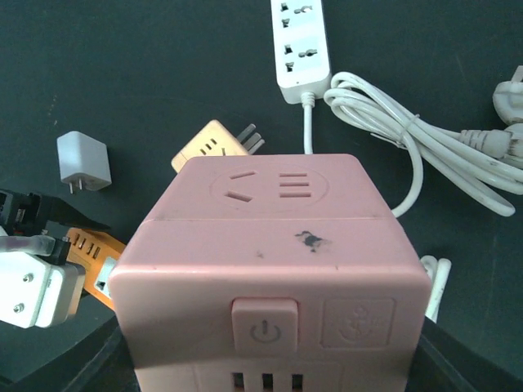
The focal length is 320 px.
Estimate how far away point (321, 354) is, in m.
0.073
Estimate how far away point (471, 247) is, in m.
0.246
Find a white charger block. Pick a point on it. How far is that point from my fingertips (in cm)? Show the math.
Where the fingertips would meet: pixel (267, 308), depth ~ 9.6 cm
White charger block: pixel (82, 155), depth ~ 33.7 cm
Ahead = object depth - fingertip depth = 33.7 - 9.6 = 24.1 cm
Right of the fingertips ~ -18.9 cm
Down from the fingertips ~ -7.7 cm
Straight-line distance = sqrt(ahead**2 + right**2 + down**2) = sqrt(24.1**2 + (-18.9)**2 + (-7.7)**2) = 31.6 cm
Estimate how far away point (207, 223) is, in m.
0.079
